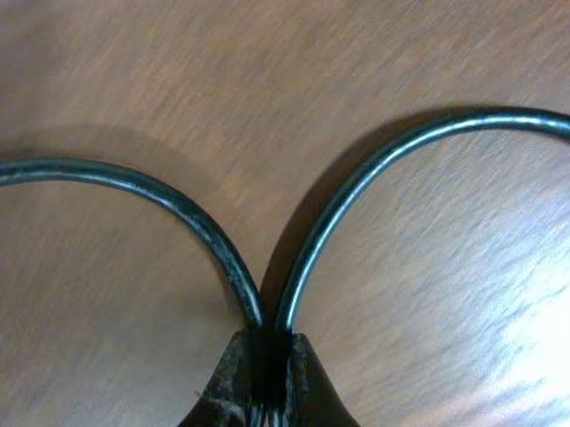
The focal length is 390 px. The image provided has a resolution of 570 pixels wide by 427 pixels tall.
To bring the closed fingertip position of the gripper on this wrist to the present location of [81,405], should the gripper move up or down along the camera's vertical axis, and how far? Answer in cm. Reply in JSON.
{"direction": "down", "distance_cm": 1.7}

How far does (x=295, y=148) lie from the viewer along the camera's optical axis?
10.1 cm

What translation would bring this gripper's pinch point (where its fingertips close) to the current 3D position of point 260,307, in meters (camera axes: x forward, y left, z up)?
(0.004, 0.004, 0.011)

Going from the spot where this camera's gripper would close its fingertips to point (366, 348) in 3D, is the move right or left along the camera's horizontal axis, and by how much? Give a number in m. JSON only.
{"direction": "right", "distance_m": 0.023}

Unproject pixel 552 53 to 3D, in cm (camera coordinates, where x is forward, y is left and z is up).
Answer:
(10.0, -6.9, 4.1)

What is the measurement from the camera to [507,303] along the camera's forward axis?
0.10m

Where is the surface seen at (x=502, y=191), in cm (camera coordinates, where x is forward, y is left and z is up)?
(10.1, -5.7, 0.6)

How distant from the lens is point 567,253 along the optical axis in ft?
0.33

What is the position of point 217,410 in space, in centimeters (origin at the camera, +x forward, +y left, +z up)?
(5.8, 1.0, -3.0)

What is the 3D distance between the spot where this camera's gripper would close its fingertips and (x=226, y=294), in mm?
20

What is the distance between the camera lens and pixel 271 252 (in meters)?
0.10

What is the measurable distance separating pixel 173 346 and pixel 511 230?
0.308 feet

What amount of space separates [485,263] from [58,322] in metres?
0.11

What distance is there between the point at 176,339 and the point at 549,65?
0.397 feet

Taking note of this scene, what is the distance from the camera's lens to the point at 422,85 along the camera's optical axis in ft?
0.33

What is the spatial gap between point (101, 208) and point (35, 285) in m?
0.03

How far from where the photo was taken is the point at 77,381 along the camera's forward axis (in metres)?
0.10

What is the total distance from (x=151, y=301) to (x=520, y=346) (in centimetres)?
9.8

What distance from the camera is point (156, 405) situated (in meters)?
0.10

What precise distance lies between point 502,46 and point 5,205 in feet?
0.45

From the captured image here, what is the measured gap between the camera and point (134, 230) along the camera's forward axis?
0.332 feet

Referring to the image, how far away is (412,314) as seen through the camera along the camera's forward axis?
0.10 m
